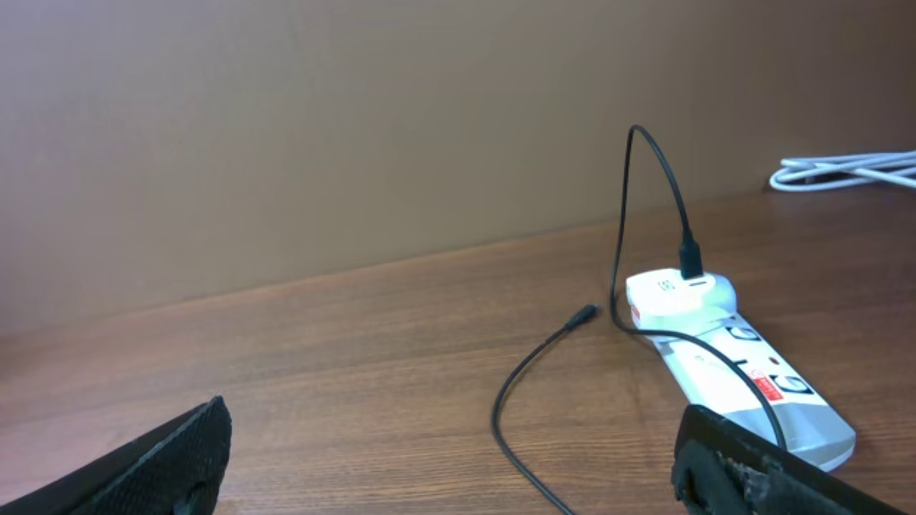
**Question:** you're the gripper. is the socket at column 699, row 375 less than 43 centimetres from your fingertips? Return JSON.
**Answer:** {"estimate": true}

